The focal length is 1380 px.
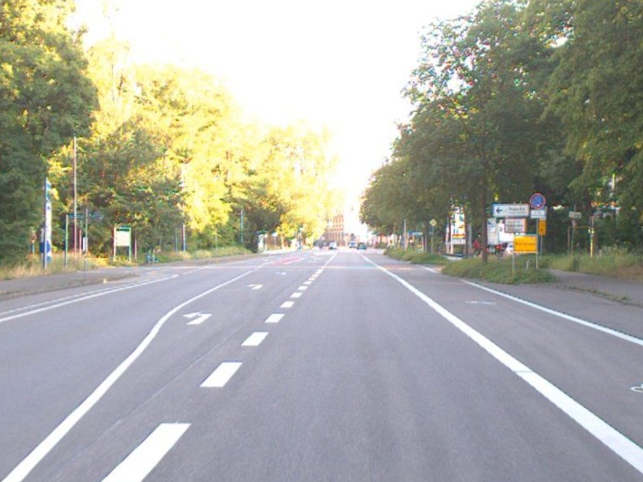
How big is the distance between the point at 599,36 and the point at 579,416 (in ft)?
136

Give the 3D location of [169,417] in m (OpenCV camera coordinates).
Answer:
(-1.28, 1.43, 11.76)

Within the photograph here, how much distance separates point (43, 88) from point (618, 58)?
25.7m

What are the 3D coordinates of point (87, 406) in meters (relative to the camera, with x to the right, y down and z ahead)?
(-2.15, 1.46, 12.81)

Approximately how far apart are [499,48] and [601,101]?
40.3ft

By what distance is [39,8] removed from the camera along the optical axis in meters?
63.4

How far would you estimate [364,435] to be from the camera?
10.9m

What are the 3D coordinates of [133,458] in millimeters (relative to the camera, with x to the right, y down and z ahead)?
(-1289, 1431, 9570)

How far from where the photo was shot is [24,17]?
62.9 m

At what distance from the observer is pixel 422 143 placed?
6217 centimetres

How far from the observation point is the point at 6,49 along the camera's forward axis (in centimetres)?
6105

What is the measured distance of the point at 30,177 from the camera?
62800 mm

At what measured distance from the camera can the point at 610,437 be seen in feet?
35.4

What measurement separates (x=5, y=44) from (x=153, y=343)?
43.1 meters

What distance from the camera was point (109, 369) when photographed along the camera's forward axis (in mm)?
16705

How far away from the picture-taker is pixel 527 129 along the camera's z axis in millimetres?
59032

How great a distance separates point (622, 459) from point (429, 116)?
2077 inches
